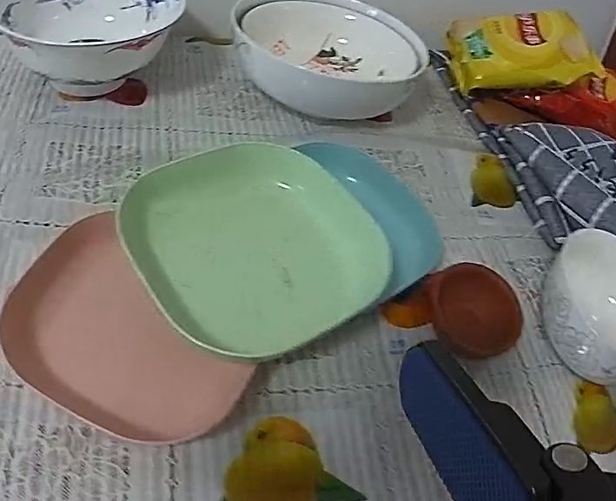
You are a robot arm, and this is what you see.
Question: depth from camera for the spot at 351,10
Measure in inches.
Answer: 21.7 inches.

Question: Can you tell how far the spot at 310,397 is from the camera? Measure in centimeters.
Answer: 31.0 centimeters.

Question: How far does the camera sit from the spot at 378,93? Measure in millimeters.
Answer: 443 millimeters.

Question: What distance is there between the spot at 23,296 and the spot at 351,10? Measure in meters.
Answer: 0.455 meters.

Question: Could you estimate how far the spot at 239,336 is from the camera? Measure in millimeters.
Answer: 289 millimeters.

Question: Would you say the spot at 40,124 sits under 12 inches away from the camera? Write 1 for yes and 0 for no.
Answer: 0

